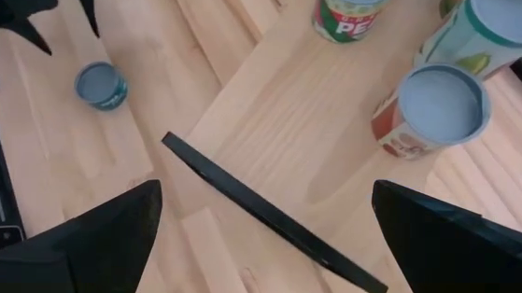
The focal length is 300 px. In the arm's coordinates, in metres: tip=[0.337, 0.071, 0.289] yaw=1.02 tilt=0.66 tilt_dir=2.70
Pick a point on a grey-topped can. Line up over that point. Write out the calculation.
Grey-topped can: pixel (491, 33)
Where the gripper would land: (271, 212)
Gap right in the picture ≈ 0.151 m
Gap up in the picture ≈ 0.113 m
Picture right, in the arm's axes = (cos(yaw), sin(yaw)) = (cos(1.02), sin(1.02)) = (0.523, 0.852)
Picture up, in the arm's axes = (-sin(yaw), cos(yaw)) = (-0.852, 0.523)
Move = gap right × picture right + gap up × picture up = 0.151 × (0.523, 0.852) + 0.113 × (-0.852, 0.523) = (-0.017, 0.188) m
New position = tip + move = (0.337, 0.071) + (-0.017, 0.188) = (0.320, 0.259) m
Distance to move = √((-0.017)² + 0.188²) = 0.189 m
Lined up already (within 0.02 m)? 0.189 ≥ 0.02, so no
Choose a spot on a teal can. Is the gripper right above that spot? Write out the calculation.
Teal can: pixel (101, 84)
Where the gripper would land: (271, 212)
Gap right in the picture ≈ -0.238 m
Gap up in the picture ≈ 0.189 m
Picture right, in the arm's axes = (cos(yaw), sin(yaw)) = (cos(1.02), sin(1.02)) = (0.523, 0.852)
Picture up, in the arm's axes = (-sin(yaw), cos(yaw)) = (-0.852, 0.523)
Move = gap right × picture right + gap up × picture up = -0.238 × (0.523, 0.852) + 0.189 × (-0.852, 0.523) = (-0.286, -0.104) m
New position = tip + move = (0.337, 0.071) + (-0.286, -0.104) = (0.051, -0.033) m
Distance to move = √((-0.286)² + (-0.104)²) = 0.304 m
Lined up (within 0.02 m)? 0.304 ≥ 0.02, so no
